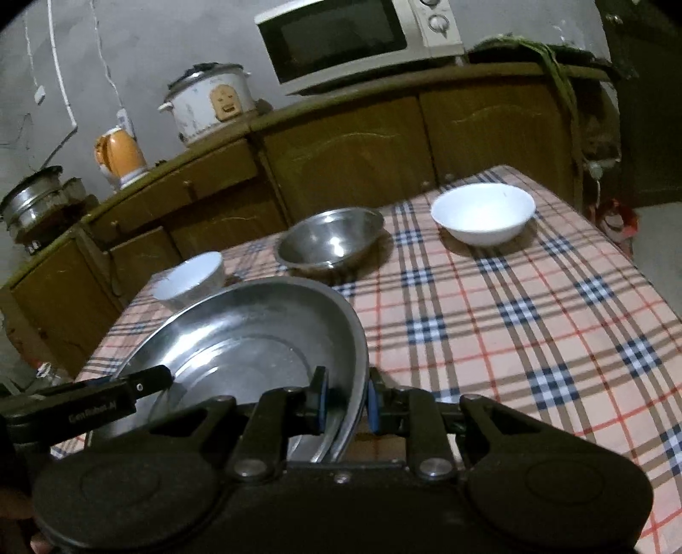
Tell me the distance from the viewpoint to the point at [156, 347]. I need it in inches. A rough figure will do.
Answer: around 8 inches
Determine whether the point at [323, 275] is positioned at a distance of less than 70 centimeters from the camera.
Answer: yep
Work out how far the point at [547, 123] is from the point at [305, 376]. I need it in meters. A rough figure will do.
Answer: around 0.75 meters
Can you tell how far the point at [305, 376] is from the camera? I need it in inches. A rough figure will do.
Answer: around 7 inches
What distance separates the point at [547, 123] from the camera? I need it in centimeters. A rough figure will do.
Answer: around 53 centimeters
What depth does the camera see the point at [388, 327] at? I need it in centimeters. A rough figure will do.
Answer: around 33 centimeters
